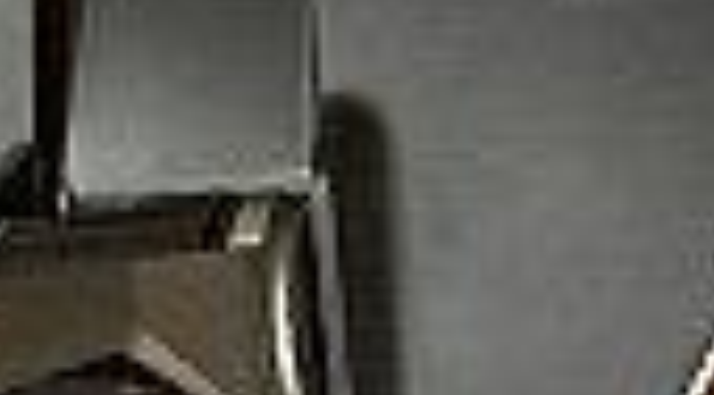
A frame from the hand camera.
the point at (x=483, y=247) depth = 39 centimeters
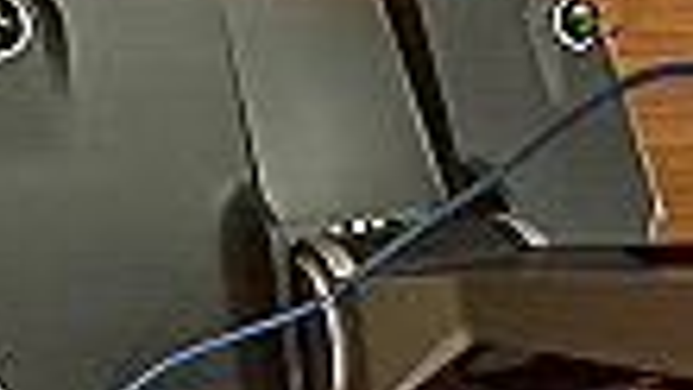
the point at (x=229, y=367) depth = 38 centimeters
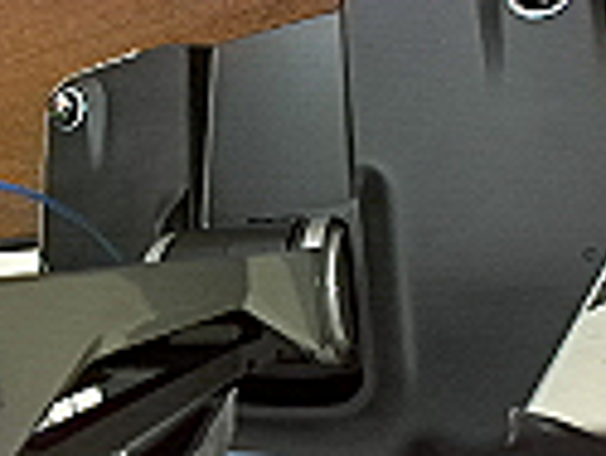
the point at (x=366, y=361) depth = 38 centimeters
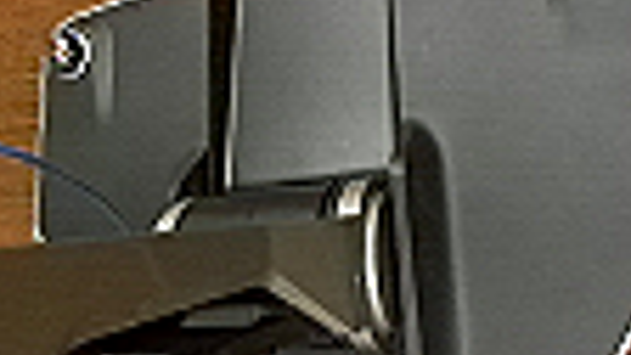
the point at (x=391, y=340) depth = 36 centimeters
